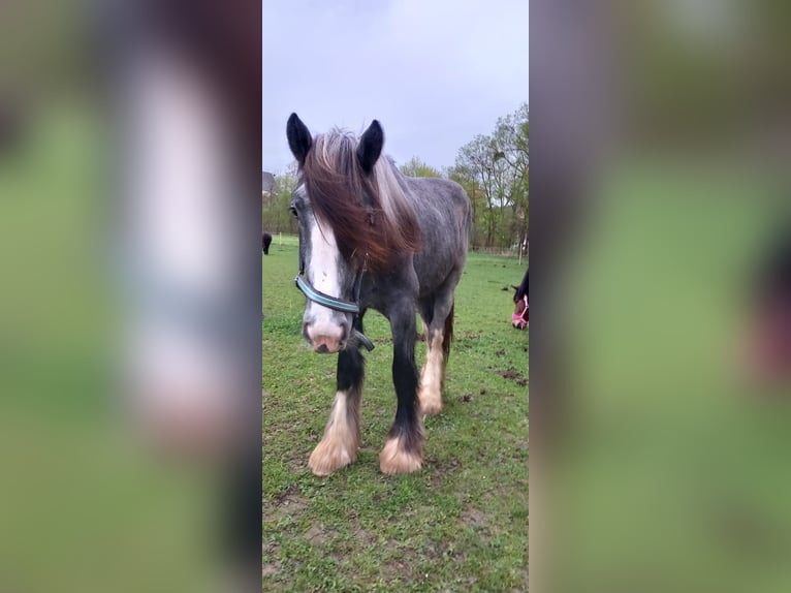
How far does the horse located at [376, 272] lie from the point of view of this shot in m? Answer: 2.14 m.
